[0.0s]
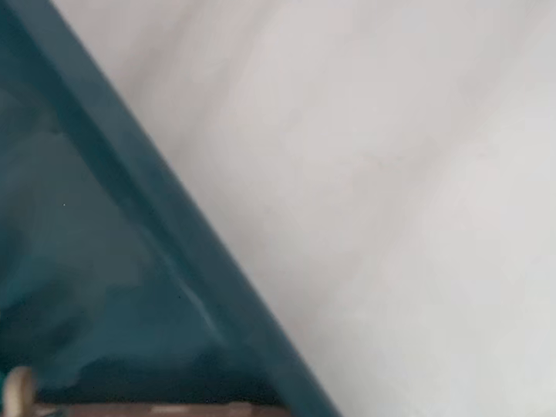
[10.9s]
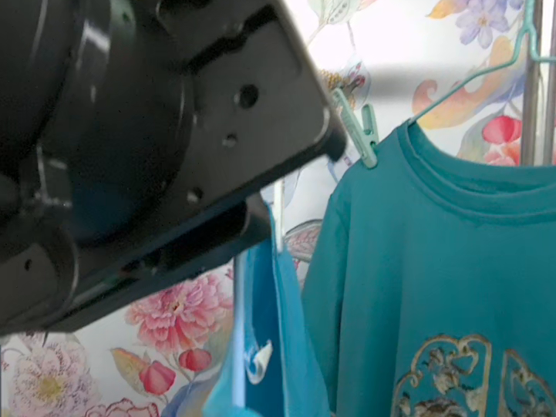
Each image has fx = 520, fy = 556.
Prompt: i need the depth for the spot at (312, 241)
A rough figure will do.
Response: 63 centimeters.

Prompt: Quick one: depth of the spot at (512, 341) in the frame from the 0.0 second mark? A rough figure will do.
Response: 16 centimeters.

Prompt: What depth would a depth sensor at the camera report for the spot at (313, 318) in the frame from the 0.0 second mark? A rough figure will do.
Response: 15 centimeters.

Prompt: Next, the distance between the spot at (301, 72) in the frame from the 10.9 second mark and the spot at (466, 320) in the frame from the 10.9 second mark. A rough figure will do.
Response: 35 centimeters.

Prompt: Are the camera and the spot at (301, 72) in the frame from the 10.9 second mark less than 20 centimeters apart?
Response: Yes.

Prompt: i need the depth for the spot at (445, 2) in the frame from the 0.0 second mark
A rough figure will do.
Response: 15 centimeters.

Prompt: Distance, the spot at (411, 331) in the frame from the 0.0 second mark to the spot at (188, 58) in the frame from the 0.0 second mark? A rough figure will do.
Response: 9 centimeters.

